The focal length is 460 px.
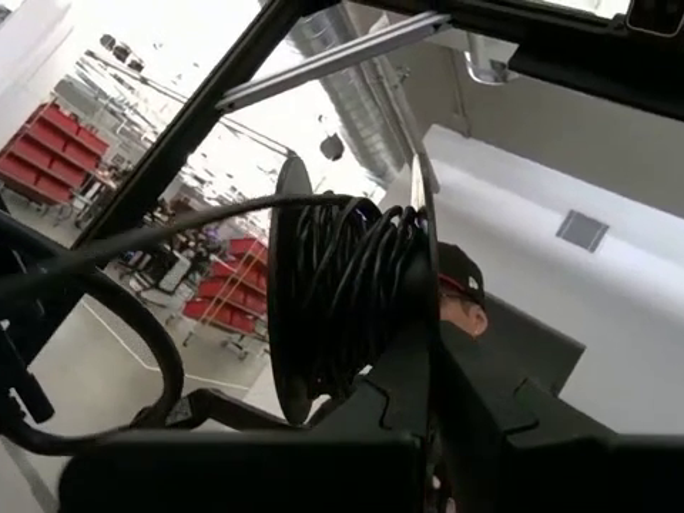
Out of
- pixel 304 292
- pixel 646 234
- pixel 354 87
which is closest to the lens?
pixel 304 292

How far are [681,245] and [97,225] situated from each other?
131.40 inches

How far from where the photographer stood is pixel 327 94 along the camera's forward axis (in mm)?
3329

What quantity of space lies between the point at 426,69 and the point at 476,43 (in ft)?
5.016

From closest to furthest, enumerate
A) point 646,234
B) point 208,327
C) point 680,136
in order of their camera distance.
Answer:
point 680,136, point 646,234, point 208,327

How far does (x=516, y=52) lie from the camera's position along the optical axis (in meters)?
0.471

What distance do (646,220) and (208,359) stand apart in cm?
436.8

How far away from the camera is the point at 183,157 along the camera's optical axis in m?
0.590

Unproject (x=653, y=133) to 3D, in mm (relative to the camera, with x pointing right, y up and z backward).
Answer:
(1754, 697, -2439)

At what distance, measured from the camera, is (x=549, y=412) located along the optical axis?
2.35 inches

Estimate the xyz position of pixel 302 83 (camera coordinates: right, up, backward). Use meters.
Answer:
(-0.047, 0.215, -0.579)

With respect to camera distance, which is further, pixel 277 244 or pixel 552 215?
pixel 552 215

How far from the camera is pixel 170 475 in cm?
3.7

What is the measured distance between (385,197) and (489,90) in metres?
1.239

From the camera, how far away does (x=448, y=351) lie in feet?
0.273

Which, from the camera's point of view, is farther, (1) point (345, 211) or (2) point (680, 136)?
(2) point (680, 136)

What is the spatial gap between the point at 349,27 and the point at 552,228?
193.8cm

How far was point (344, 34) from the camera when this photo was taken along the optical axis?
9.873 feet

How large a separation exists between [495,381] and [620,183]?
3.461 meters

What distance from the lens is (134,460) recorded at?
36mm

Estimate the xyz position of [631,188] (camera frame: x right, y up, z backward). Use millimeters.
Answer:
(1937, 454, -2909)

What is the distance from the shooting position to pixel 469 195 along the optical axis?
11.509 ft
